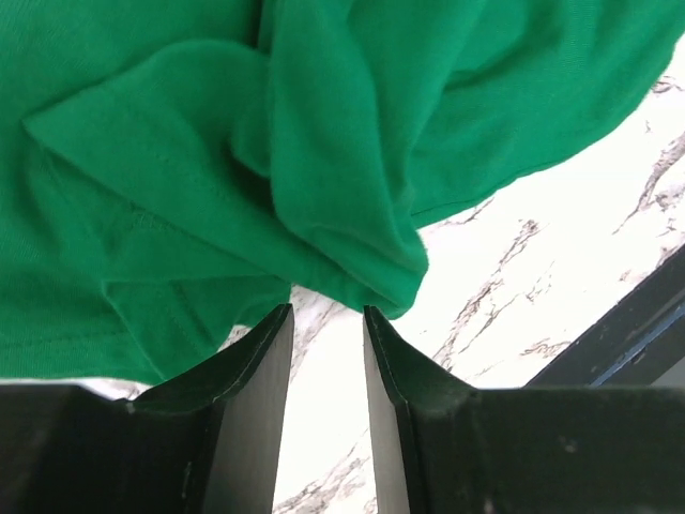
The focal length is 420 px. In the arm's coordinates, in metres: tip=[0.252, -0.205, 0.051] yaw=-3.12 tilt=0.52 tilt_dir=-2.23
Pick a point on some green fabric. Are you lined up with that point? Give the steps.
Green fabric: pixel (208, 155)
Where the gripper would land: (301, 267)
Gap right in the picture: about -0.032 m
Gap up in the picture: about 0.060 m
Picture right, in the arm's axes = (cos(yaw), sin(yaw)) = (cos(-3.12), sin(-3.12)) = (-1.000, -0.022)
Picture up, in the arm's axes = (-sin(yaw), cos(yaw)) = (0.022, -1.000)
Move = gap right * picture right + gap up * picture up = -0.032 * (-1.000, -0.022) + 0.060 * (0.022, -1.000) = (0.033, -0.059) m
Target = tip + move = (0.252, -0.205) + (0.033, -0.059) = (0.285, -0.264) m
Length of the move = sqrt(0.033^2 + (-0.059)^2) = 0.068 m
Lined up (within 0.02 m)? 0.068 >= 0.02, so no
